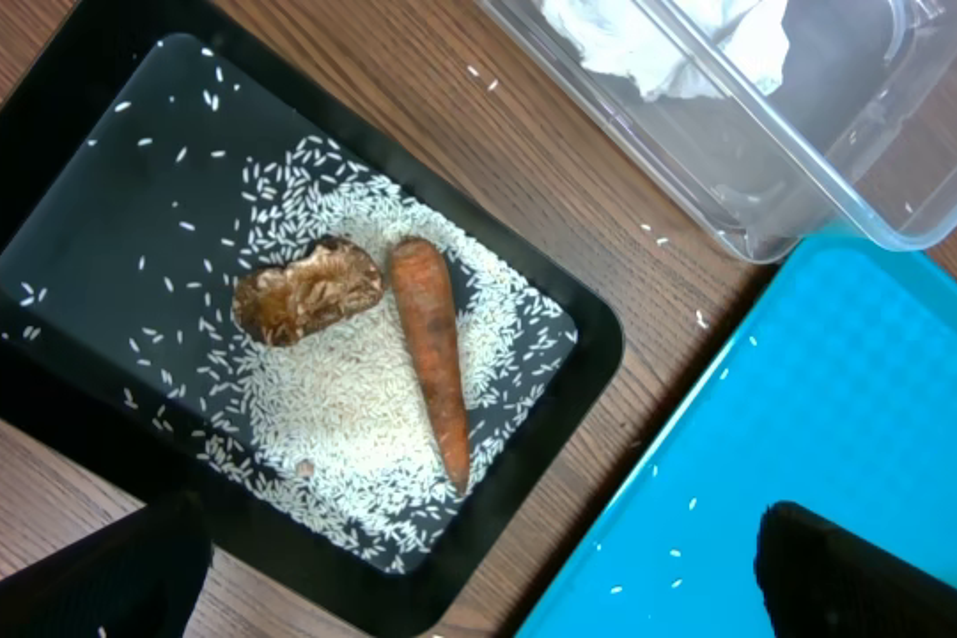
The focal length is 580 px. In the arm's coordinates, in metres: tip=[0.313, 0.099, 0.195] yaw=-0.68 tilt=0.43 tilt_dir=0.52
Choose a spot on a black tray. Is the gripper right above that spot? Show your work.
Black tray: pixel (61, 231)
Going straight down, the gripper lands at: (421, 370)
Gap right in the image ≈ -0.164 m
Gap up in the image ≈ 0.064 m
Image right, in the arm's axes = (cos(yaw), sin(yaw)) = (cos(-0.68), sin(-0.68)) = (0.778, -0.629)
Image up, in the arm's axes = (-sin(yaw), cos(yaw)) = (0.629, 0.778)
Move = gap right × image right + gap up × image up = -0.164 × (0.778, -0.629) + 0.064 × (0.629, 0.778) = (-0.087, 0.153) m
Goal = tip + move = (0.313, 0.099) + (-0.087, 0.153) = (0.226, 0.252) m
Distance to move = √((-0.087)² + 0.153²) = 0.176 m
Lined up (within 0.02 m)? 0.176 ≥ 0.02, so no
